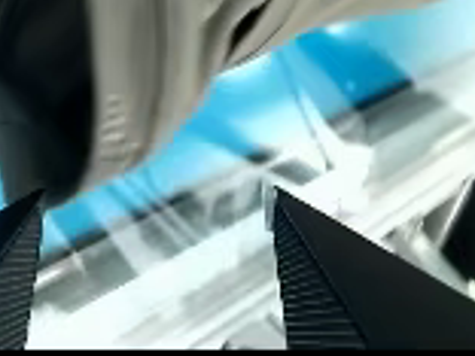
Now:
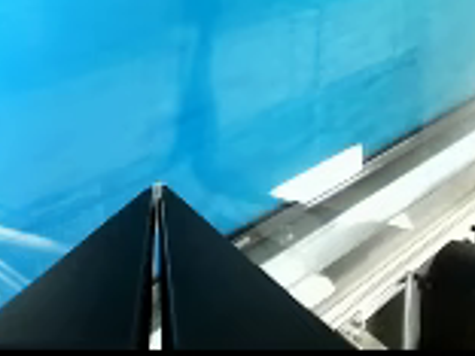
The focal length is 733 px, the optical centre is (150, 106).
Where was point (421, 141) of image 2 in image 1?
out of view
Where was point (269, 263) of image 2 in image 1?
[362, 154]
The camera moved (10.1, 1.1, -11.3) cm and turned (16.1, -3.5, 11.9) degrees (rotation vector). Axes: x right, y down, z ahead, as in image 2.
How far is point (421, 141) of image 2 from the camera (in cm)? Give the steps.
In image 1: out of view, so can't triangulate
Depth ~ 73.5 cm
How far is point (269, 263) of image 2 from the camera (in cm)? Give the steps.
In image 1: (362, 154)
Lens distortion: small
Without the rotation = (362, 154) rotated by (-16.1, 3.5, -11.9) degrees = (452, 318)
Shift in x = 452 - 269 = 183 px
Pixels from centre = 452 - 150 = 302 px
Depth = (focal length * move right - pixels from centre * move ahead) / shift = (733 * 10.1 - 302 * (-11.3)) / 183 = (7403.3 - (-3412.6)) / 183 = 10815.9 / 183 = 59.1 cm
